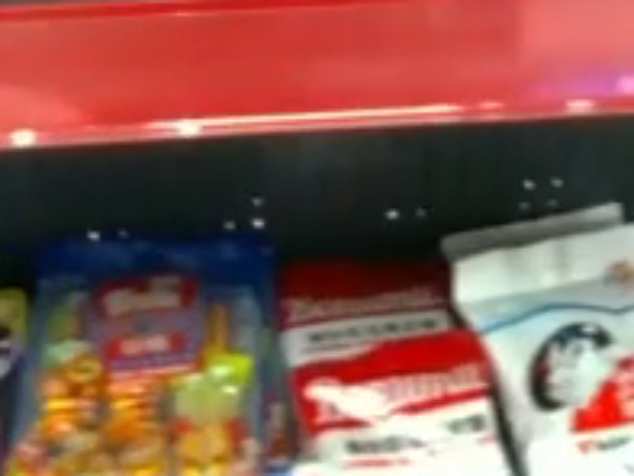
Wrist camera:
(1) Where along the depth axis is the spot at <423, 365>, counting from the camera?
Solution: Roughly 26.2 inches.
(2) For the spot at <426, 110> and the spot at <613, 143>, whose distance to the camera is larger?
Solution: The spot at <613, 143>.
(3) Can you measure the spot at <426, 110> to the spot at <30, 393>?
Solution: Roughly 16.9 inches.
